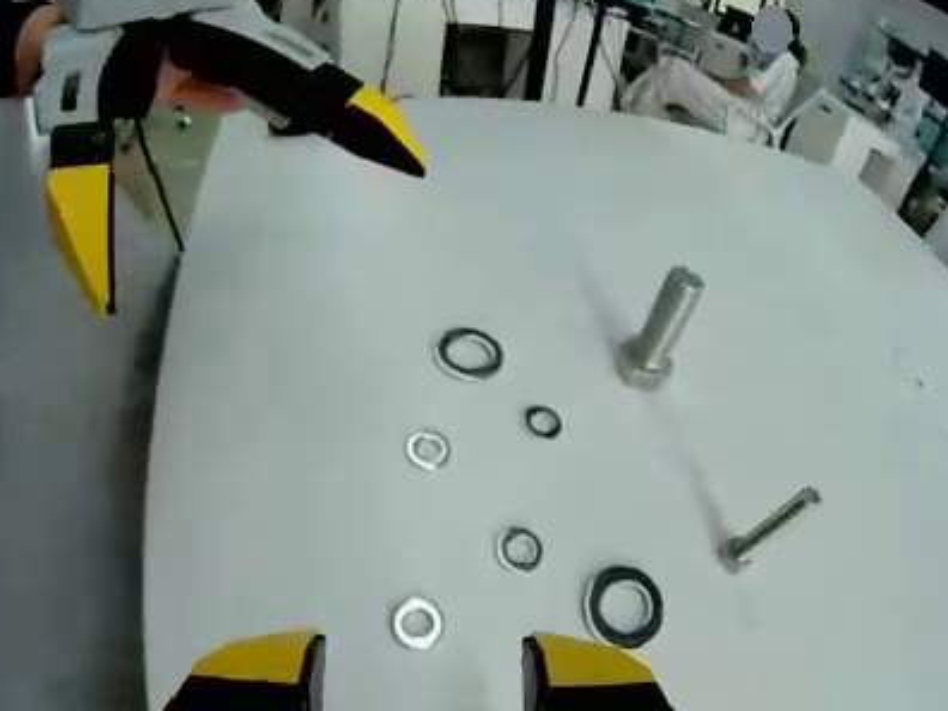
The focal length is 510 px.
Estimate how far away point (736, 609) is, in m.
0.175
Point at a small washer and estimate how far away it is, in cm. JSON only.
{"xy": [475, 343], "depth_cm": 26.0}
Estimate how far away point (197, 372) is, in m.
0.242
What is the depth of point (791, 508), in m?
0.149
